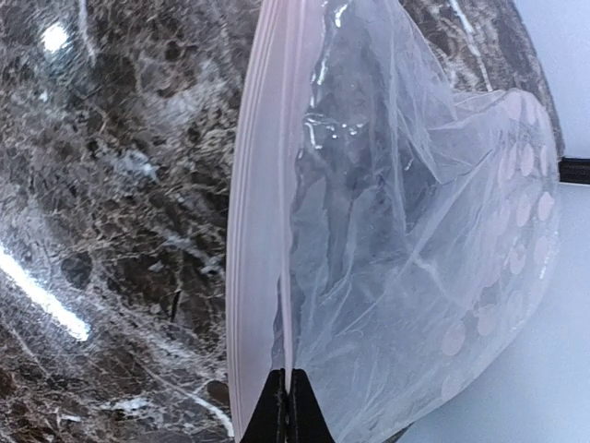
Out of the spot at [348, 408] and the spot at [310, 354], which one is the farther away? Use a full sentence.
Ranking the spot at [348, 408] and the spot at [310, 354] by depth, the farther comes out as the spot at [348, 408].

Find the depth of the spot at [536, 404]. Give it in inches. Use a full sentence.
The spot at [536, 404] sits 8.4 inches from the camera.

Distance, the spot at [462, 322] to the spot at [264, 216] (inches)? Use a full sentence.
The spot at [462, 322] and the spot at [264, 216] sit about 8.2 inches from each other.

